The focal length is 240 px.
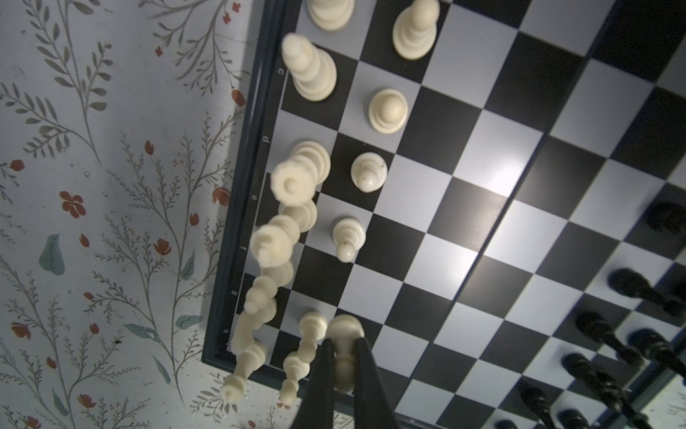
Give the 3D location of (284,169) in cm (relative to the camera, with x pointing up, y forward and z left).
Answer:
(1.3, 7.2, 1.7)

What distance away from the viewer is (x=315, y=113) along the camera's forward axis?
10.6cm

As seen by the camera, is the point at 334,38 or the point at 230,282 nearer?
the point at 334,38

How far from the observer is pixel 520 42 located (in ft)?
0.30

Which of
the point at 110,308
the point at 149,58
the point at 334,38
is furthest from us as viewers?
the point at 110,308

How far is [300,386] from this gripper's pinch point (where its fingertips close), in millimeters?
82

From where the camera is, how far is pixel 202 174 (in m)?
0.14

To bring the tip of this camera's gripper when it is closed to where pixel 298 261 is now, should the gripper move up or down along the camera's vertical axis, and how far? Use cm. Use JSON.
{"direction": "up", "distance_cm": 2.7}

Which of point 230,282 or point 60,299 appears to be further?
point 60,299

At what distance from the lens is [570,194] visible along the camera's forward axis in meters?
0.11

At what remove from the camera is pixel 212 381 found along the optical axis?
18.8 centimetres

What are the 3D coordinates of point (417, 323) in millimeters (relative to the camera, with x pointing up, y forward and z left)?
(-56, 132, -41)

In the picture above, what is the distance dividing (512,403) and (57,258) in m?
0.31

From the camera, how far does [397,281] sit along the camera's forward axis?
126 mm

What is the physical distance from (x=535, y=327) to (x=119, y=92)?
25.2cm

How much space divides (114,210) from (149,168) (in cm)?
3.9

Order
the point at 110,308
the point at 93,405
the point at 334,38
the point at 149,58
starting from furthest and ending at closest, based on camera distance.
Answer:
the point at 93,405 → the point at 110,308 → the point at 149,58 → the point at 334,38

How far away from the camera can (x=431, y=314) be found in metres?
0.13

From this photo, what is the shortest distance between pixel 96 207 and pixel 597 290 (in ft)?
0.94

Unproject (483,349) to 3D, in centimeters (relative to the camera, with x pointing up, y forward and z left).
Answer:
(-7.0, 13.4, -7.8)

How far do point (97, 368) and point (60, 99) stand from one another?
0.627 ft

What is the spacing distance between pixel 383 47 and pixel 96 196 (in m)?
0.19

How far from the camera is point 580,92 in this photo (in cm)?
9.5

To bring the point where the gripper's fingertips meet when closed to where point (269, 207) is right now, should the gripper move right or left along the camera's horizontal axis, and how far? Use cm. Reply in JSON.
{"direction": "left", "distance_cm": 3.6}

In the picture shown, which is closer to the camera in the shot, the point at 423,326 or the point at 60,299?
the point at 423,326

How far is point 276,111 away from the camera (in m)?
0.11

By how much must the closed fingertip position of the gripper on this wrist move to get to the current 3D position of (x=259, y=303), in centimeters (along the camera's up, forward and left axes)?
(1.6, 0.7, 3.4)
